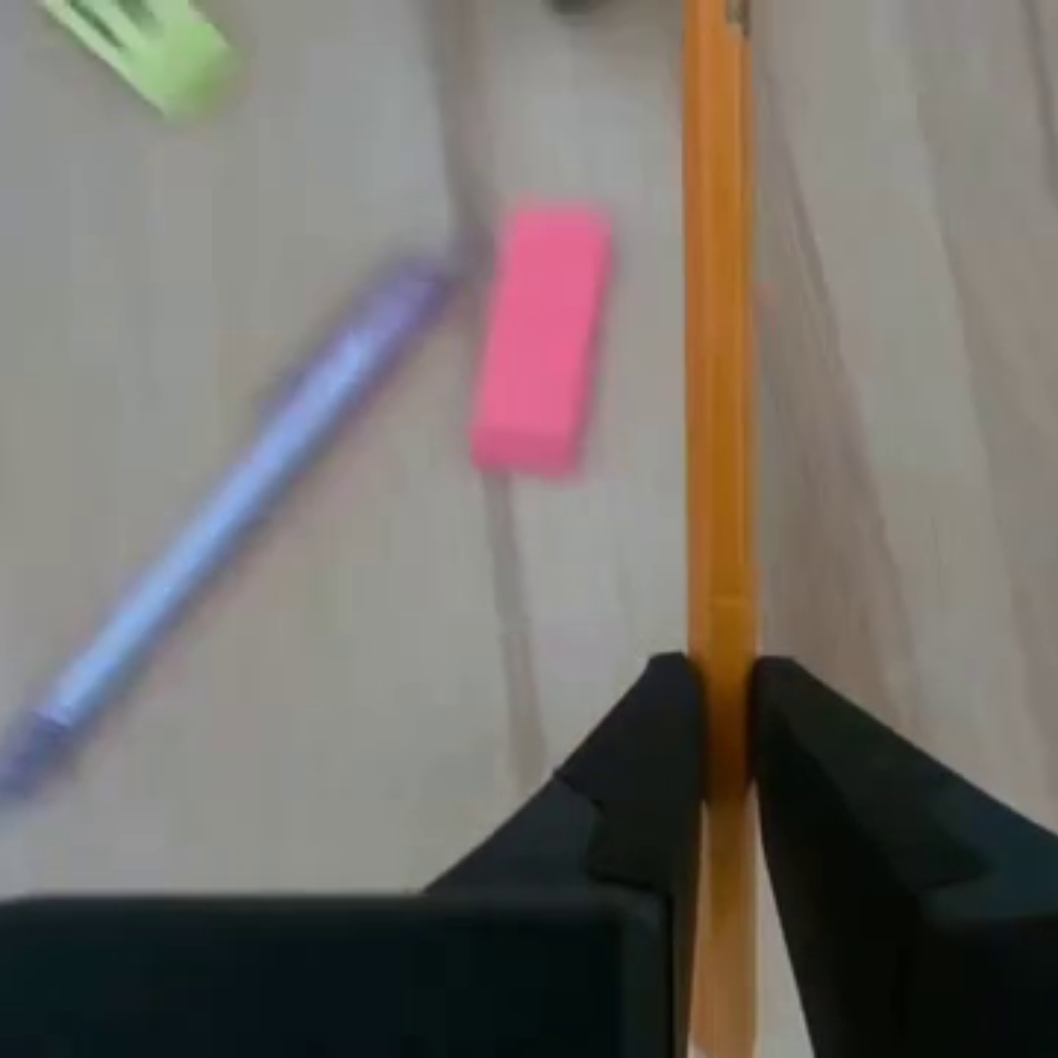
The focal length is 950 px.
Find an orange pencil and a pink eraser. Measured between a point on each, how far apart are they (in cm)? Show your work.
Orange pencil: pixel (715, 69), depth ~ 9.5 cm
Pink eraser: pixel (553, 254), depth ~ 17.9 cm
Difference across the image ~ 2.5 cm
Depth difference = 17.9 - 9.5 = 8.4 cm
Total distance = sqrt(difference across the image**2 + depth difference**2) = sqrt(2.5**2 + 8.4**2) = 8.8 cm
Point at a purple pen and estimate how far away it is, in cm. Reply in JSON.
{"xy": [395, 310], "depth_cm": 17.8}
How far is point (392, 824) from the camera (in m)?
0.171
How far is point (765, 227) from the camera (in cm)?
18.2
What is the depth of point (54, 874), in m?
0.173
